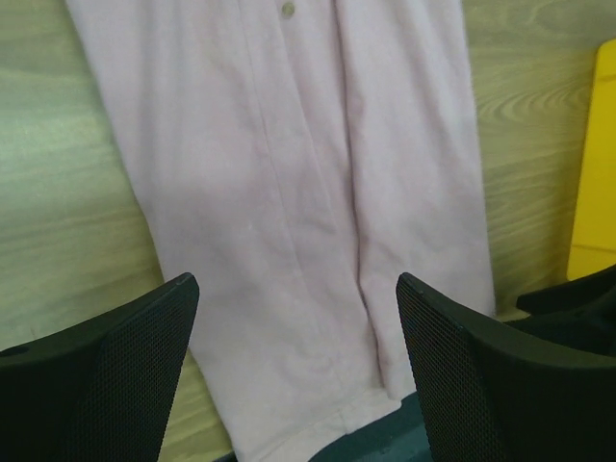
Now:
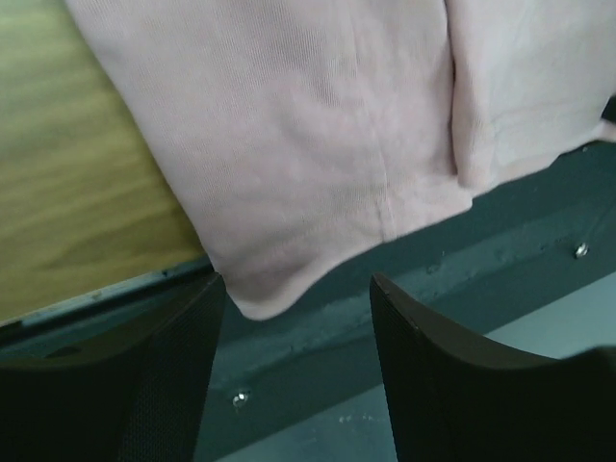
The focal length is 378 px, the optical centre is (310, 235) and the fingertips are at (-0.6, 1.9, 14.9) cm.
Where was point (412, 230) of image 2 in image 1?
[365, 424]
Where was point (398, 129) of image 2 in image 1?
[347, 366]
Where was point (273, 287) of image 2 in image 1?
out of view
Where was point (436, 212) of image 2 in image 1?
[378, 411]
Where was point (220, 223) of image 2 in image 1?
[245, 433]
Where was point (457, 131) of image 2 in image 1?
[381, 365]
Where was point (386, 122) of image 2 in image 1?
[339, 363]
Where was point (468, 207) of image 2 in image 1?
[399, 406]
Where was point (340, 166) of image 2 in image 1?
[314, 391]
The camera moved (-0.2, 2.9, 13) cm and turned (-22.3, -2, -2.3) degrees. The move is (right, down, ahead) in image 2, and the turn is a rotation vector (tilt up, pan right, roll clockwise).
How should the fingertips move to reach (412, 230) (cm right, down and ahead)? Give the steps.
Match in image 1: (365, 424)
Lens distortion: small
Without the rotation = (365, 424) rotated by (22.3, 2, 2.3) degrees = (368, 266)
Parallax in x = 368 - 412 = -44 px
Pixels from centre = 368 - 310 = 58 px
Depth = (focal length * move right - pixels from centre * move ahead) / parallax = (378 * (-0.2) - 58 * 13) / (-44) = (-75.6 - 754) / (-44) = -829.6 / (-44) = 18.9 cm
Right of the camera = (x - centre x) * depth / focal length = (412 - 310) * 18.9 / 378 = 5.1 cm
Down from the camera = (y - centre y) * depth / focal length = (230 - 235) * 18.9 / 378 = -0.2 cm
Offset = (right, down, depth) - fingertips = (5.1, -0.2, 18.9) - (-0.6, 1.9, 14.9) = (5.7, -2.1, 4.0) cm
Between the fingers? no
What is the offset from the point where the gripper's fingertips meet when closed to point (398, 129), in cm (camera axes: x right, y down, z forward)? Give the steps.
Match in image 1: (347, 366)
Lens distortion: small
Without the rotation = (347, 366) rotated by (22.3, 2, 2.3) degrees = (356, 216)
Parallax in y = 216 - 129 = 87 px
Pixels from centre = 216 - 235 = -19 px
Depth = (focal length * move down - pixels from centre * move ahead) / parallax = (378 * 2.9 - (-19) * 13) / 87 = (1096.2 - (-247)) / 87 = 1343.2 / 87 = 15.4 cm
Right of the camera = (x - centre x) * depth / focal length = (398 - 310) * 15.4 / 378 = 3.6 cm
Down from the camera = (y - centre y) * depth / focal length = (129 - 235) * 15.4 / 378 = -4.3 cm
Offset = (right, down, depth) - fingertips = (3.6, -4.3, 15.4) - (-0.6, 1.9, 14.9) = (4.2, -6.2, 0.5) cm
Between the fingers? no
